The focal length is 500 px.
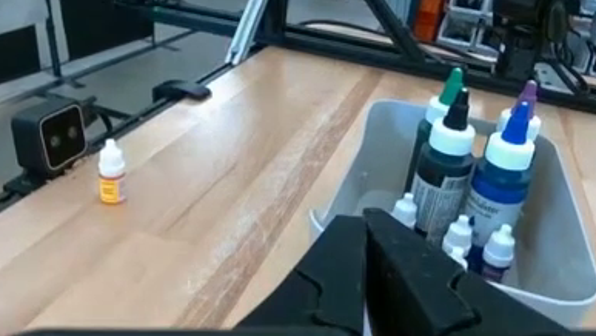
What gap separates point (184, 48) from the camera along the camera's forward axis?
10.477 ft

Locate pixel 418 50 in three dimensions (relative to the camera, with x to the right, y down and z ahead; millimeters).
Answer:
(169, -166, 687)

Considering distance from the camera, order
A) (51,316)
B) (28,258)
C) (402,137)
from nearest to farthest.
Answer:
(51,316), (28,258), (402,137)

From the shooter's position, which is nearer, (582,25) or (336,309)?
(336,309)

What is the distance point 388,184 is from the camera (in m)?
0.409

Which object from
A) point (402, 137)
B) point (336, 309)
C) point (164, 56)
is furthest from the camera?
point (164, 56)

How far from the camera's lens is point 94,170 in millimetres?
408

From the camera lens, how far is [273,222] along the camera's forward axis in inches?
14.60

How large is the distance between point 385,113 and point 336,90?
9.48 inches

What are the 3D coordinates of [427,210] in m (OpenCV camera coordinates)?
(0.085, 0.027, 0.326)

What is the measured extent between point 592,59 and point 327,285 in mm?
2322

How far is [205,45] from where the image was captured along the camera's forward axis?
3294mm

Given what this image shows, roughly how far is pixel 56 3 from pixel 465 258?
2.711 meters

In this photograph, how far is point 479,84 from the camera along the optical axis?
670mm

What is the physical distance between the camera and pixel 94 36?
9.144 ft

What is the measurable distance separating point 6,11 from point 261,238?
2.456 meters

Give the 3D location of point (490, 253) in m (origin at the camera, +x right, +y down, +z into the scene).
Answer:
(0.119, 0.053, 0.306)

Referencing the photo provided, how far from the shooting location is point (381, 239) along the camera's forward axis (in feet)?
0.288

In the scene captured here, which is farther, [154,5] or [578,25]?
[578,25]

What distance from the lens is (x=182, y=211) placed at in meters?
0.371

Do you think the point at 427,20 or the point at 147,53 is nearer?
the point at 427,20

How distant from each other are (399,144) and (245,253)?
149 mm

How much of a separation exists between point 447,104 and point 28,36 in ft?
8.466
